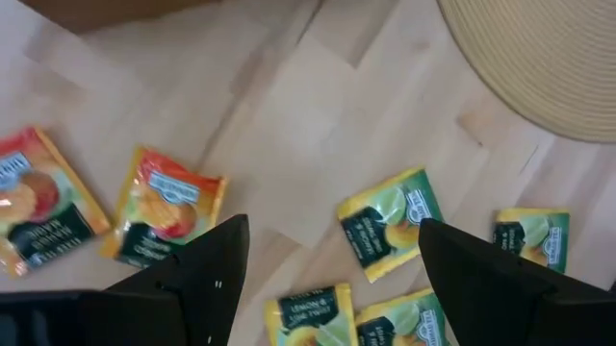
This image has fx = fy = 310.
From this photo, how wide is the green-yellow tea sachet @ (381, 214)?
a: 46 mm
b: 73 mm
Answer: b
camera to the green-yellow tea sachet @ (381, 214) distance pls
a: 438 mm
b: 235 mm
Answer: b
